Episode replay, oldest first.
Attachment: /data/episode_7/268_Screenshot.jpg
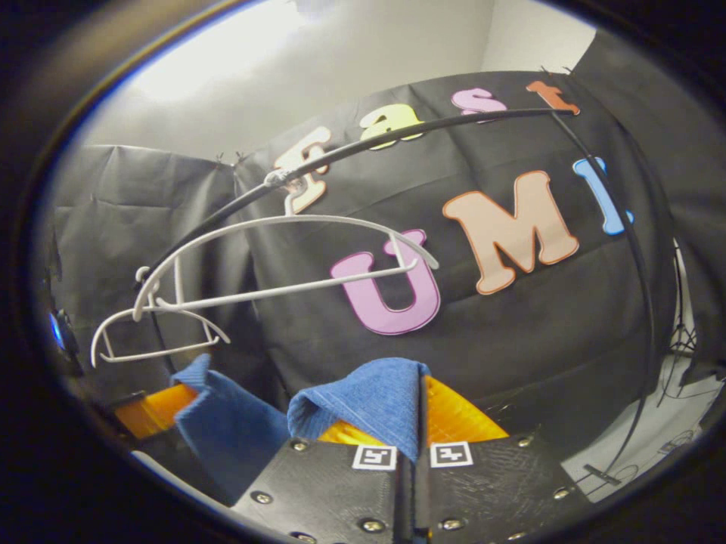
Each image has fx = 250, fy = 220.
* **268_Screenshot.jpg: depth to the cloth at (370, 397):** 104 millimetres.
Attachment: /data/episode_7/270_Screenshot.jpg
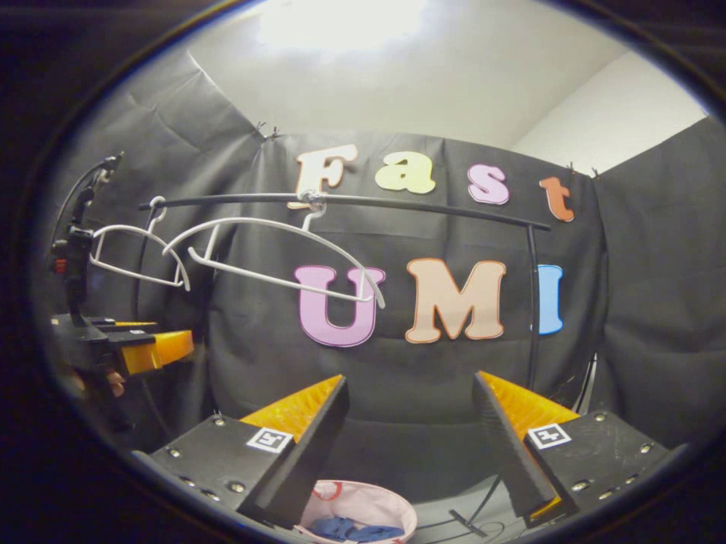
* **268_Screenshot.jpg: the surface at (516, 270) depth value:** 571 millimetres.
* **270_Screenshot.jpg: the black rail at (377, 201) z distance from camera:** 431 millimetres.
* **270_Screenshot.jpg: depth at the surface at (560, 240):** 816 millimetres.
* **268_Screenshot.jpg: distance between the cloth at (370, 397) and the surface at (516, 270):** 632 millimetres.
